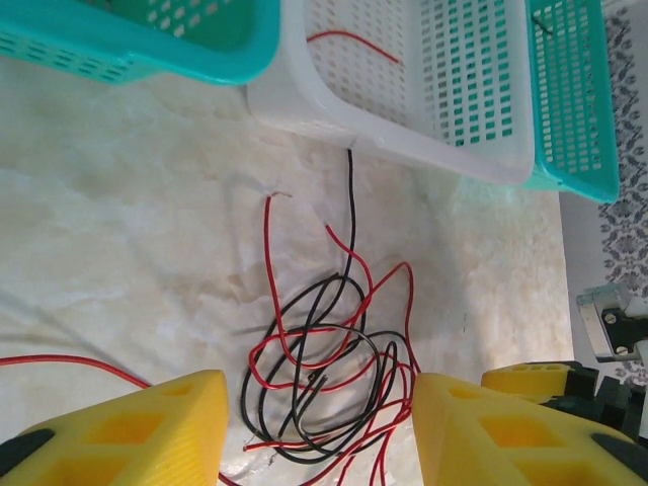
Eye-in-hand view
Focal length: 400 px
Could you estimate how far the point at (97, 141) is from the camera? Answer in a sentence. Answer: The z-distance from the camera to the point at (97, 141) is 22.2 cm.
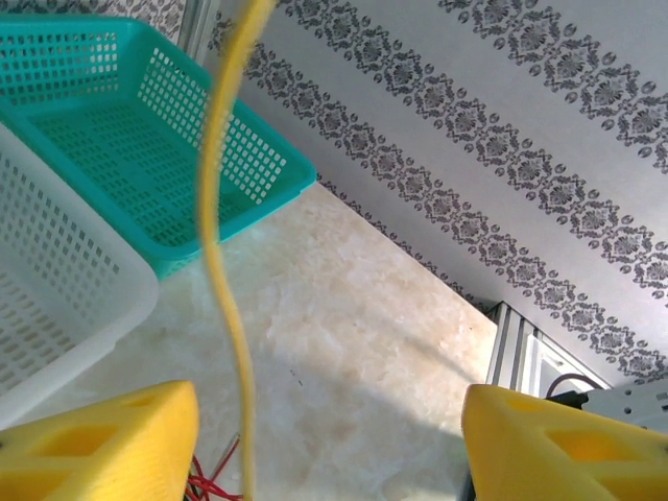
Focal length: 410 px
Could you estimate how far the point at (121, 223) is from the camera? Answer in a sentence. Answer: The z-distance from the camera to the point at (121, 223) is 35.0 cm.
